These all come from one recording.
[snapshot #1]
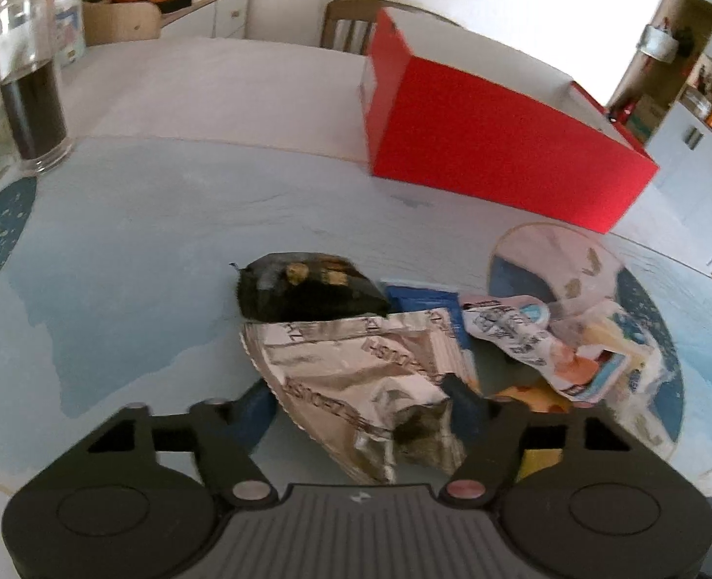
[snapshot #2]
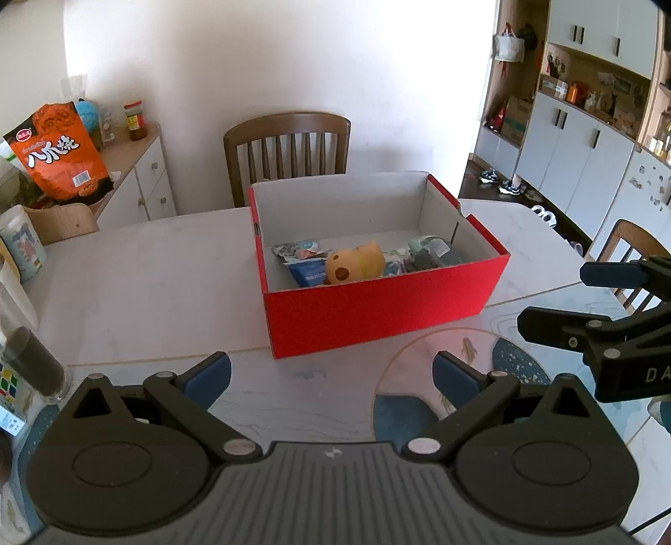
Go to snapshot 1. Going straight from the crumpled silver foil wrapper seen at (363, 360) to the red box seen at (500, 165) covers 22 cm.
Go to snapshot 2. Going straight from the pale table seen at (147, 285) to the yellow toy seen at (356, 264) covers 31 cm.
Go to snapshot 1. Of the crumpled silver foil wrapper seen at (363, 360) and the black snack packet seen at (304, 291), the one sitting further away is the black snack packet.
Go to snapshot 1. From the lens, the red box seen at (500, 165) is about 27 cm away.
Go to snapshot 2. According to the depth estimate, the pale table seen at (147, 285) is 41 cm from the camera.
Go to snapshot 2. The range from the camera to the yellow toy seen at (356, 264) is 33 cm.
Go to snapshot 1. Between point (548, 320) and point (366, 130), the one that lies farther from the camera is point (366, 130).
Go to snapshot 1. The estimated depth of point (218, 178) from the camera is 25 cm.
